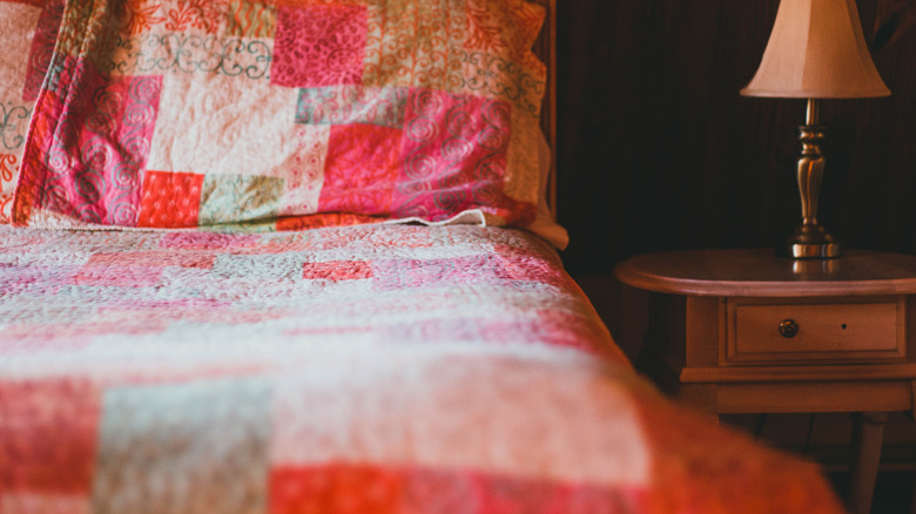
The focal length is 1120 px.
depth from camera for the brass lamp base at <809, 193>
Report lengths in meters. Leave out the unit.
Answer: 2.07
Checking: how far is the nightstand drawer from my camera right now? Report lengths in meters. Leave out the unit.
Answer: 1.92
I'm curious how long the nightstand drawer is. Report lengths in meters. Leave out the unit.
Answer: 0.30
